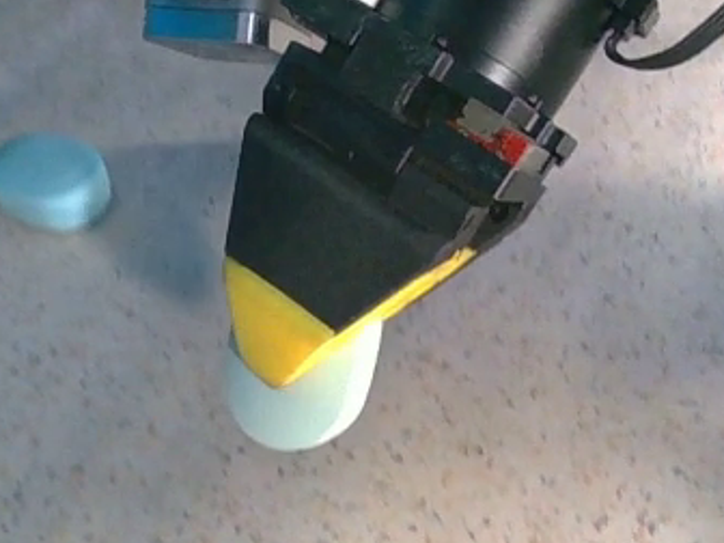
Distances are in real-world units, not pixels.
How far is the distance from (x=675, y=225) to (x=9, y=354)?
0.27m

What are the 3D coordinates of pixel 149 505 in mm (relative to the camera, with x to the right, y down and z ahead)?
(-70, 77, 279)

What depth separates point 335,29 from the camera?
0.19m

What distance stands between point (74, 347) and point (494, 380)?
0.533ft

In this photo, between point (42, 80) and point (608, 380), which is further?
point (42, 80)

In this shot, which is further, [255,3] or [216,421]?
[216,421]

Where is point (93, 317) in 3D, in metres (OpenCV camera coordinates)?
(-0.108, 0.019, 0.339)

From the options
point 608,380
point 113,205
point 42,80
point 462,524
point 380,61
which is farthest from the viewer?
point 42,80

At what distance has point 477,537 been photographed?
0.855 feet

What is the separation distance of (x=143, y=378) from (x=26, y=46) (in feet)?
0.91

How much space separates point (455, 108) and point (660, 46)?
29.2 centimetres

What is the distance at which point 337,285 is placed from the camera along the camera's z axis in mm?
203

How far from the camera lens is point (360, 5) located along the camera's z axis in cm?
18.5

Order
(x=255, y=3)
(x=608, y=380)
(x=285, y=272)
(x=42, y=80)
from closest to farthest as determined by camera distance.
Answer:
(x=285, y=272)
(x=255, y=3)
(x=608, y=380)
(x=42, y=80)

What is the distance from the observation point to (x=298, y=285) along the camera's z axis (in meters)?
0.21

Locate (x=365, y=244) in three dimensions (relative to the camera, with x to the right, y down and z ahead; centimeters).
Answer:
(0.1, -0.6, 19.9)

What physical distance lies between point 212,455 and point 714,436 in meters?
0.17

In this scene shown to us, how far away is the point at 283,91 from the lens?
208mm

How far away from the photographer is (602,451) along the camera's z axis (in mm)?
277

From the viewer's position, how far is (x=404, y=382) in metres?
0.30

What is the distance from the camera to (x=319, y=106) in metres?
0.20

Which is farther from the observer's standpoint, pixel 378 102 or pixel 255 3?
pixel 255 3

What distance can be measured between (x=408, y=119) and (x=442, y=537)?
0.457 ft
